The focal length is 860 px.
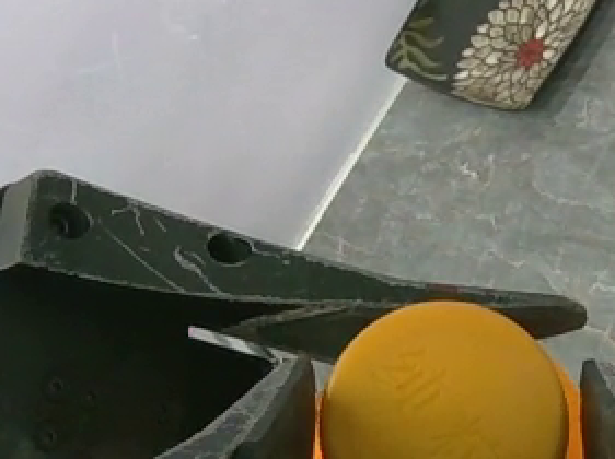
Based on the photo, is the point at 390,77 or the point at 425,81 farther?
the point at 390,77

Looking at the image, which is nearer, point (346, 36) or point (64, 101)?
point (64, 101)

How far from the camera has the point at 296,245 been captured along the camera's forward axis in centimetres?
84.2

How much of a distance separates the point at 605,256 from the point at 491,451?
451 mm

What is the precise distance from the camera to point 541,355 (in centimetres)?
13.6

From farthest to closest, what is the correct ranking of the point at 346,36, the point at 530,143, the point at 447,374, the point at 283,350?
1. the point at 346,36
2. the point at 530,143
3. the point at 283,350
4. the point at 447,374

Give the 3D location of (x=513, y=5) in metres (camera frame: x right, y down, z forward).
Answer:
(0.168, -0.184, 0.690)

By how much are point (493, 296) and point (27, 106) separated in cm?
58.7

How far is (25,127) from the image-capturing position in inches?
27.96

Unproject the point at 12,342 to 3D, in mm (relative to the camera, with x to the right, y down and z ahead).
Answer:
(-58, 23, 181)

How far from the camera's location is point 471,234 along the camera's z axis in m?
0.642

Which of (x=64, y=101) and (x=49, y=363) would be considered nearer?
(x=49, y=363)

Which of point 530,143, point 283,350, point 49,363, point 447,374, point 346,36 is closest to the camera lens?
point 447,374

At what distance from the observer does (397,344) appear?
138 mm

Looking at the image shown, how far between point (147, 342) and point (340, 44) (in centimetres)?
64.0

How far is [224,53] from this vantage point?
29.89 inches

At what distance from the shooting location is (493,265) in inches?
24.18

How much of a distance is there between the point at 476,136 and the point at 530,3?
0.384 feet

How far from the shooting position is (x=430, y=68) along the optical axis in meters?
0.725

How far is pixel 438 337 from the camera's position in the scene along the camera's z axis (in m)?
0.138

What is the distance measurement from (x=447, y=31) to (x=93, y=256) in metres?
0.600

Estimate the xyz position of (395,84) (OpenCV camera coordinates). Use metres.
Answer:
(0.082, -0.134, 0.792)

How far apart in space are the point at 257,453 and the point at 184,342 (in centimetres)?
10.0
